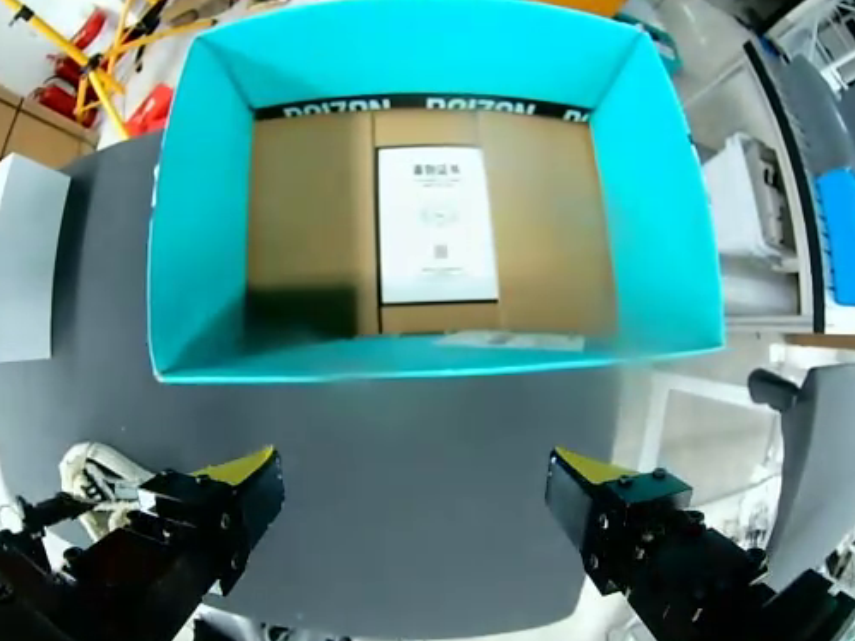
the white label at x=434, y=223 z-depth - 0.35 m
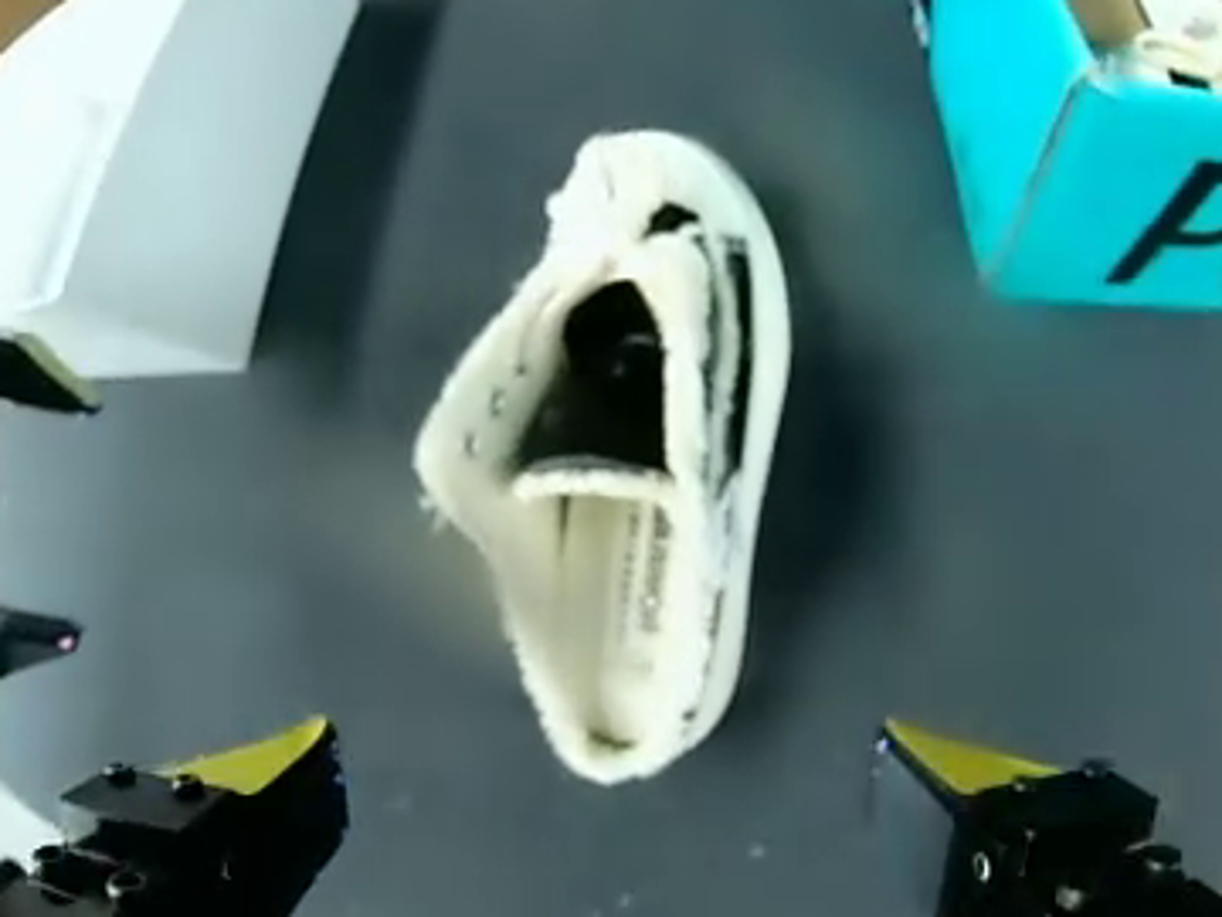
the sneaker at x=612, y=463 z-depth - 0.23 m
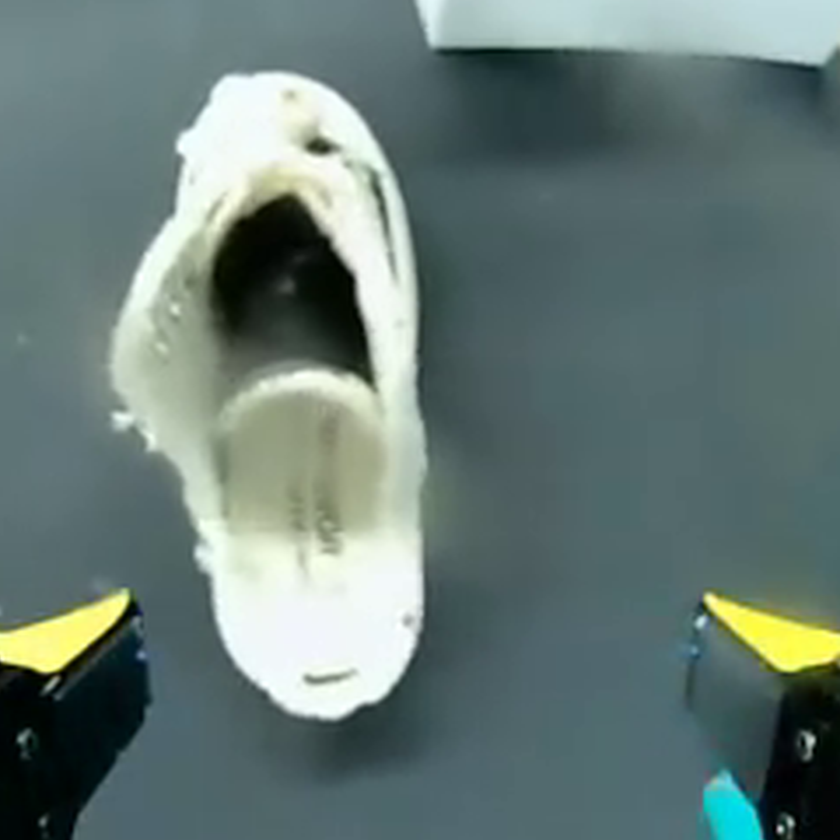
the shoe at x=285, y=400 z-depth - 0.23 m
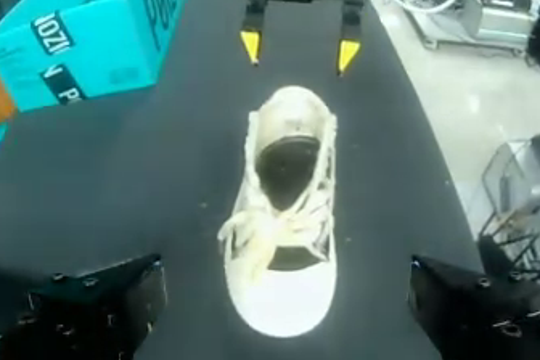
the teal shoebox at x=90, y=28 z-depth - 0.39 m
